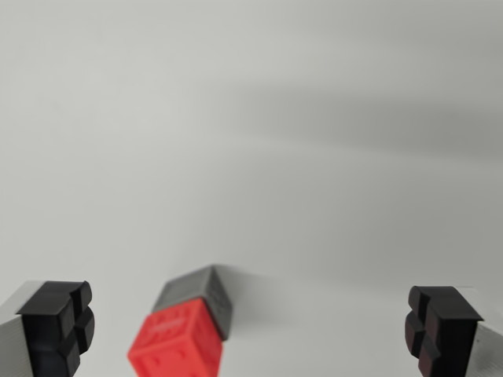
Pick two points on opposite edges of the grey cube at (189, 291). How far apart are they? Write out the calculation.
Actual size: about 7.1 cm
Endpoints: (166, 282), (231, 308)
Size in the image = sqrt((231 - 166)^2 + (308 - 282)^2) = 70 px
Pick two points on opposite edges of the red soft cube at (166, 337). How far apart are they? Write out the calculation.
Actual size: about 7.0 cm
Endpoints: (137, 337), (219, 337)
Size in the image = 219 - 137 = 82 px
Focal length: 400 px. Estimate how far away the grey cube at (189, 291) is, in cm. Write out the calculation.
Depth = focal length * actual size / size in the image = 400 * 7.1 / 70 = 40.6 cm
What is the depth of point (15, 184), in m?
0.389
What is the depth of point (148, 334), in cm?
32.7
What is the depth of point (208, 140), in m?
0.371
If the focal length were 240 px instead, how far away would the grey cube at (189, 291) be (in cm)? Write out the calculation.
Depth = focal length * actual size / size in the image = 240 * 7.1 / 70 = 24.3 cm
